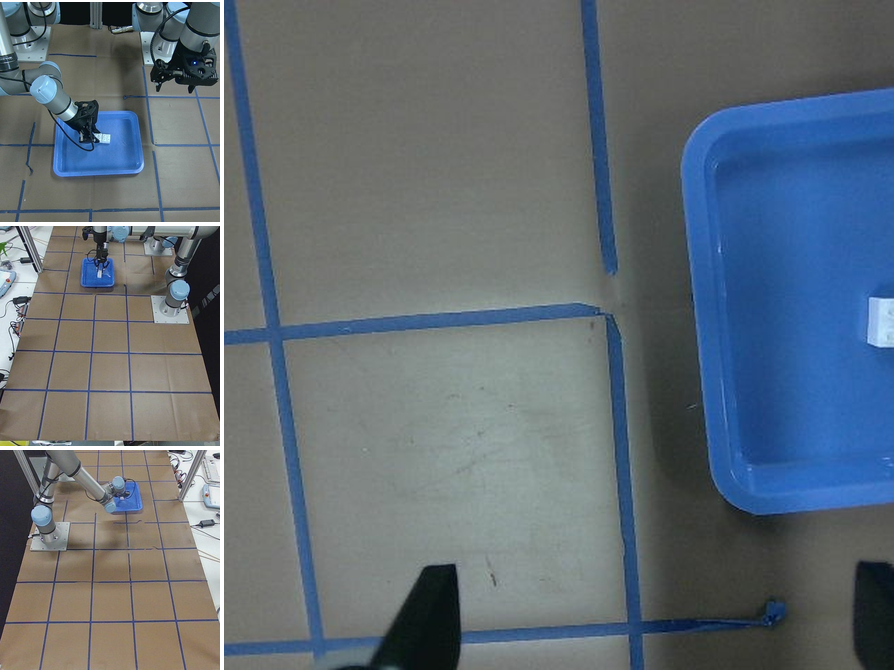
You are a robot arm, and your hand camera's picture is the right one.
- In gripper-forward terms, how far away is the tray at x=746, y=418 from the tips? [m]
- 0.30 m
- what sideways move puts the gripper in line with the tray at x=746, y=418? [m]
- right: 0.08 m
